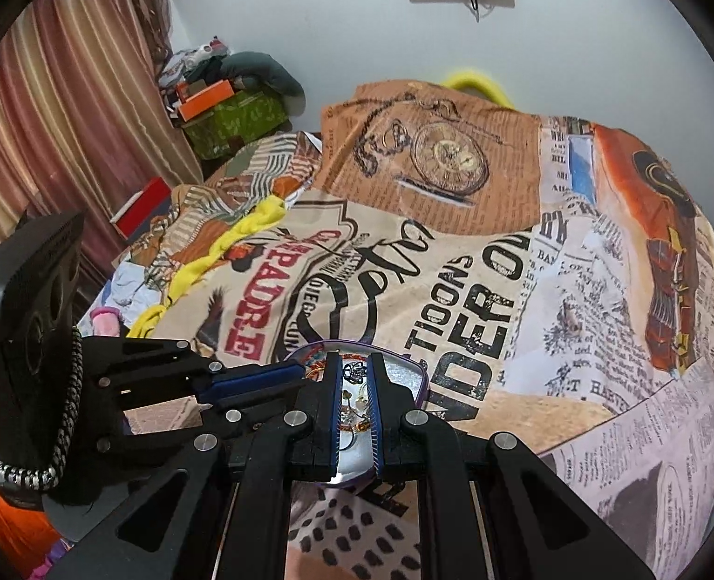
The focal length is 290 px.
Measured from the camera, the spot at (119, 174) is 1102 millimeters away.
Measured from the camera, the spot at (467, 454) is 65 millimeters away.
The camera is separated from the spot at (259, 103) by 1229 millimeters.
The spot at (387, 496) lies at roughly 139 millimeters from the camera.
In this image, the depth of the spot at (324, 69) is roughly 1121 millimeters.
